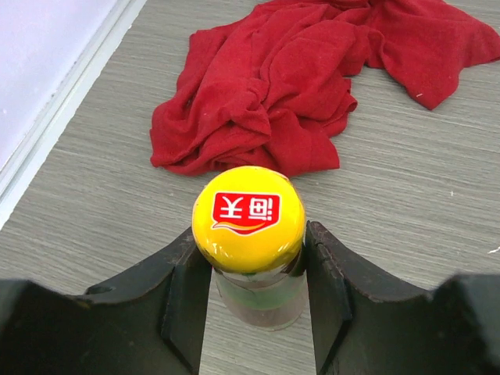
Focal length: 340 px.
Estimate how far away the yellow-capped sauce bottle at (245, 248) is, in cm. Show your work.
Physical span ~ 3.2 cm
Endpoints: (200, 249), (301, 247)
Span in the image = sqrt((301 - 200)**2 + (249 - 247)**2) = 101 px
Distance = focal length * physical span / span in the image = 340 * 3.2 / 101 = 10.8 cm
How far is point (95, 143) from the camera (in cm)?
34.1
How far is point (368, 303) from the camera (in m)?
0.061
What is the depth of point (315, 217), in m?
0.291
